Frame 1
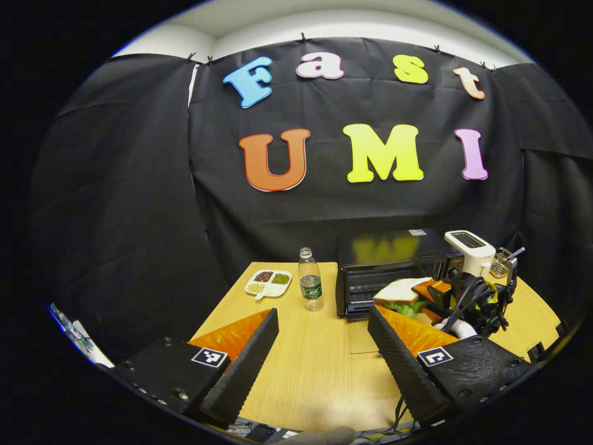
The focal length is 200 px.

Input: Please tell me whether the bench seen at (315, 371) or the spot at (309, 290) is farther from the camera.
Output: spot at (309, 290)
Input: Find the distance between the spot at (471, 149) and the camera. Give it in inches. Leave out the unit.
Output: 22.7
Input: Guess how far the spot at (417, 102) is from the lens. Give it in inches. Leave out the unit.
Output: 24.2
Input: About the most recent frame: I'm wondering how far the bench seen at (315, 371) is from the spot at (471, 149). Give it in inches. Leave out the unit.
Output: 43.5
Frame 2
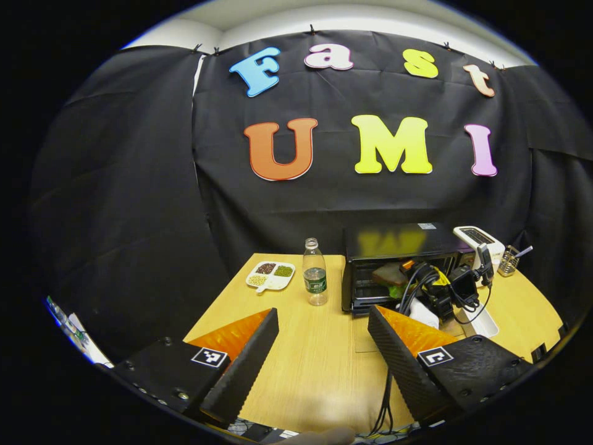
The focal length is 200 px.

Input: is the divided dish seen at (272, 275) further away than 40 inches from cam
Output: no
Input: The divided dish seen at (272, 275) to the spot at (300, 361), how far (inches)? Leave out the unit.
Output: 13.0
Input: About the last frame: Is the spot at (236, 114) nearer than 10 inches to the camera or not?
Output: no
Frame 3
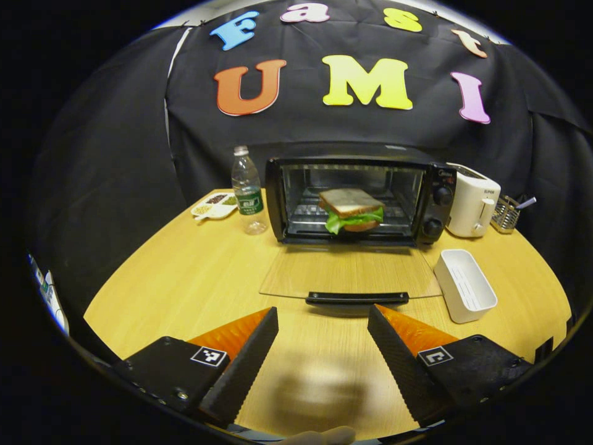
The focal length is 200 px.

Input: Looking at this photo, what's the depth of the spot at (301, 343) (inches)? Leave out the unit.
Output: 8.2
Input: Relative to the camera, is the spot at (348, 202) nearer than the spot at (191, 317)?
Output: no
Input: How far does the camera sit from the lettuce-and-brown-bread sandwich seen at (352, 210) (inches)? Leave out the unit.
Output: 12.7
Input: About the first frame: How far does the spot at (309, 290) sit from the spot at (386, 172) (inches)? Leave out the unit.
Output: 24.3
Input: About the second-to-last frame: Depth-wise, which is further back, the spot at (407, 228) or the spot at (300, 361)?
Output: spot at (407, 228)
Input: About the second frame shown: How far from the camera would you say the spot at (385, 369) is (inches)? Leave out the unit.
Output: 10.2
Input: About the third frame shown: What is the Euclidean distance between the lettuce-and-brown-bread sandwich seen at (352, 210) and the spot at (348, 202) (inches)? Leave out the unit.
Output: 1.3
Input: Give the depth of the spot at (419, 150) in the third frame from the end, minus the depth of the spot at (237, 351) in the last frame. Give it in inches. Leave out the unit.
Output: 23.8
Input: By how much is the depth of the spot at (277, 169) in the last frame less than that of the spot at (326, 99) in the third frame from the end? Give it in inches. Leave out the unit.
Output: 14.6
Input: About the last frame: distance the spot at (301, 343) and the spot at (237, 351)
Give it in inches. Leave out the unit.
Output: 6.5
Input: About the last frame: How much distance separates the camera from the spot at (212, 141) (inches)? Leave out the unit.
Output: 27.5
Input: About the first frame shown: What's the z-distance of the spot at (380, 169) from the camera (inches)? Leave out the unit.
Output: 29.2
